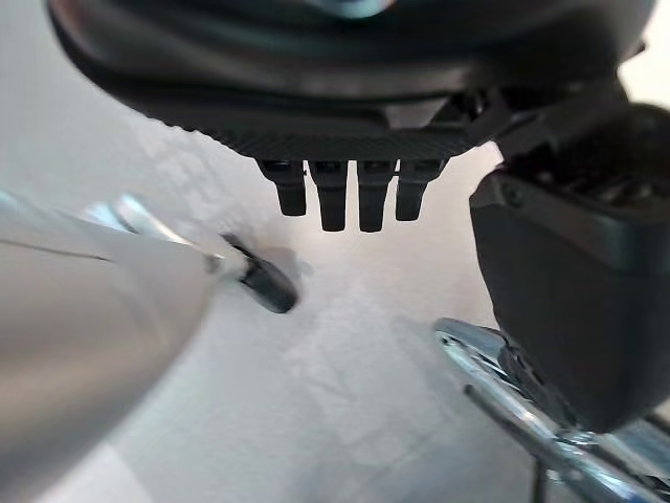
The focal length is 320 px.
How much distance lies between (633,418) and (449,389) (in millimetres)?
614

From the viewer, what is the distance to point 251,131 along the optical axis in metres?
0.063

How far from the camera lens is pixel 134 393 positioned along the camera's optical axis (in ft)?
0.611

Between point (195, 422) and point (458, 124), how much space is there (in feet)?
2.099

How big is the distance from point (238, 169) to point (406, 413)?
0.567m

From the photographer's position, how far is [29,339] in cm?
12.7

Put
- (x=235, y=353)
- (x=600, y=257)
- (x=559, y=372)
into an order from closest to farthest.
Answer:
(x=600, y=257)
(x=559, y=372)
(x=235, y=353)

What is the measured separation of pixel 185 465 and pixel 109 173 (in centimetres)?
52.9

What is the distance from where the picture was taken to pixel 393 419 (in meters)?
0.602

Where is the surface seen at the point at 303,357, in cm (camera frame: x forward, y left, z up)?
(57.6, 8.7, -17.3)

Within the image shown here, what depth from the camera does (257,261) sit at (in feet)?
1.793

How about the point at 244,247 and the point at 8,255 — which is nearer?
the point at 8,255

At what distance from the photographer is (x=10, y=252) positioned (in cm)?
13.9

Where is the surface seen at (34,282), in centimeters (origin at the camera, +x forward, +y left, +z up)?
(14.0, 14.2, -0.9)

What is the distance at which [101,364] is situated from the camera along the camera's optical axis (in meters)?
0.159

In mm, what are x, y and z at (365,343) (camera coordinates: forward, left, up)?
(595, -29, -151)

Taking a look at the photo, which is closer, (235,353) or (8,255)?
(8,255)

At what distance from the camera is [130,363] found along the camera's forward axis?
18.1 centimetres

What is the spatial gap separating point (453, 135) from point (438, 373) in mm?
623

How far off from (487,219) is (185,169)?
63.7 cm

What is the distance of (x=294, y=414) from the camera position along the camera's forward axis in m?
0.572

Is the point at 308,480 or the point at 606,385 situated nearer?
the point at 606,385

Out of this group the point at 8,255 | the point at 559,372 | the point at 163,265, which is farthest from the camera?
the point at 163,265
